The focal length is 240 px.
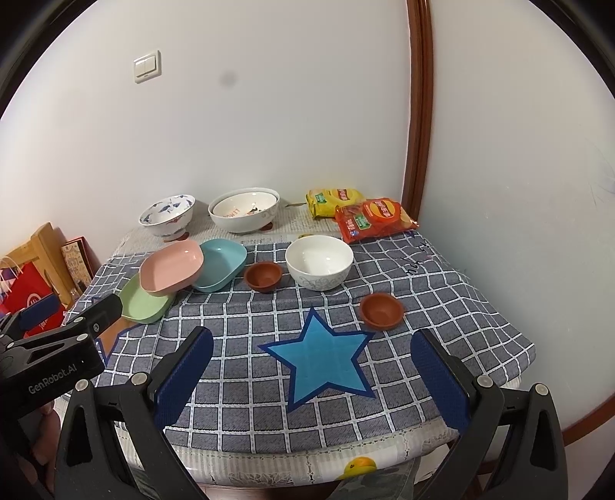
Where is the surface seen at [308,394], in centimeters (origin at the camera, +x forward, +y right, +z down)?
(27.6, -0.5, 17.3)

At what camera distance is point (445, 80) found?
43.9 cm

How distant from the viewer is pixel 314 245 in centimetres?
47.1

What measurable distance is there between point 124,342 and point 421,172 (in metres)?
0.901

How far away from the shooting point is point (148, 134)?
508 mm

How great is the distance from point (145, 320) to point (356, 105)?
75.0 cm

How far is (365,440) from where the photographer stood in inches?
8.72

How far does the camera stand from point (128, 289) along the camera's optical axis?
39.8cm

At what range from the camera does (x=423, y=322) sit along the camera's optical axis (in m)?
0.358

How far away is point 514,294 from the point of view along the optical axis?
38.3 cm

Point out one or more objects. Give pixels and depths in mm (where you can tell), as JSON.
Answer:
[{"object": "pink plate", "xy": [172, 267], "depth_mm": 435}, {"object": "blue-patterned bowl", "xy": [168, 214]}, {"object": "green plate", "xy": [144, 302], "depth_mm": 395}, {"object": "white bowl", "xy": [319, 262], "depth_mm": 464}, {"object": "blue plate", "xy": [221, 262], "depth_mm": 497}, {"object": "checked cloth", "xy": [246, 327], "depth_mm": 364}]

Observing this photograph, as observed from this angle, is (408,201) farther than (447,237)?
Yes

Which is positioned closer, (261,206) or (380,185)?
(261,206)

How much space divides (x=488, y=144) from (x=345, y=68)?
0.438 metres

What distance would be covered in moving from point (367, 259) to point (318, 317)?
0.177 m

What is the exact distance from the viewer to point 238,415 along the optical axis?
9.76 inches

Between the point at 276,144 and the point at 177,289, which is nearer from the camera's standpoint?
the point at 177,289

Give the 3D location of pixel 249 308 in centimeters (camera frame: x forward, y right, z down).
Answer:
(37.8, -10.4, 7.7)
